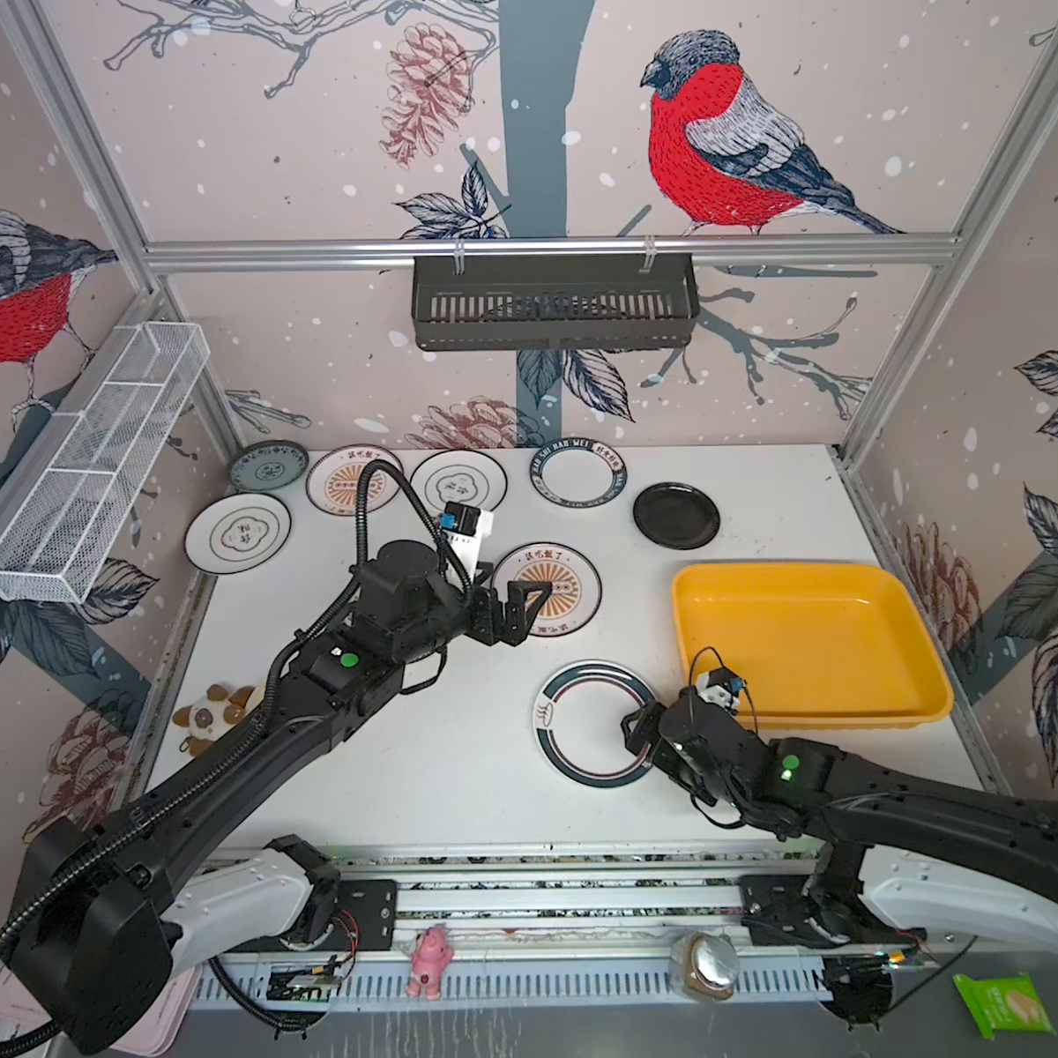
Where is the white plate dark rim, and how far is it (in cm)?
(237, 532), 111.2 cm
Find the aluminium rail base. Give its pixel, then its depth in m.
(523, 927), 0.734 m
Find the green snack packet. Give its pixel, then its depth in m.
(1004, 1003), 0.677 m
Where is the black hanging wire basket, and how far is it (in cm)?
(514, 301), 107.3 cm
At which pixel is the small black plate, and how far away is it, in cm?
(676, 516), 112.4 cm
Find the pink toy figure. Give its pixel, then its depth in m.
(432, 951), 0.695 m
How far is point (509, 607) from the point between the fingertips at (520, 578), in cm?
9.9
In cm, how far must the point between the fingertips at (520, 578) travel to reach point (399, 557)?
20.7
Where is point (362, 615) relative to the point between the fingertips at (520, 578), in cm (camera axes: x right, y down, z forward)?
-14.7, 1.5, -17.4
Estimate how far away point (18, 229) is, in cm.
74.1
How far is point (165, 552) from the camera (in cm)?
105.6
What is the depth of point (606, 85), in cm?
81.4
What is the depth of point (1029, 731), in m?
0.838
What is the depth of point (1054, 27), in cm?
75.4
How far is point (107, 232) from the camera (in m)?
0.894
